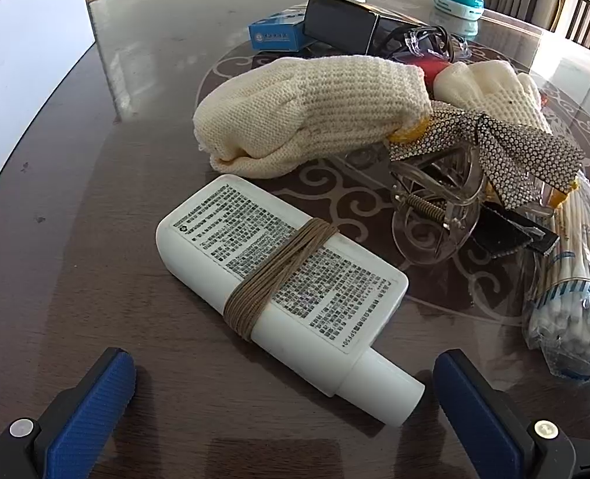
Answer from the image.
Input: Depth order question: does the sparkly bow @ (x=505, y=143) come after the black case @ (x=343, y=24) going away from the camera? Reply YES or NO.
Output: NO
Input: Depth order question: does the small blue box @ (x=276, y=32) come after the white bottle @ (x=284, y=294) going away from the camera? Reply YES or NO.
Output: YES
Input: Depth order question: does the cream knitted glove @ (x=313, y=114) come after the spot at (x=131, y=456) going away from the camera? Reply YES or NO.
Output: YES
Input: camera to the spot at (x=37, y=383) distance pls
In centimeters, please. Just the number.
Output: 9.8
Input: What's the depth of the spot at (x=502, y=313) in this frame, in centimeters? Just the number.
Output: 12.3
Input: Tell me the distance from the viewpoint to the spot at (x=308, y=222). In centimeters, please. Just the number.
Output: 12.2
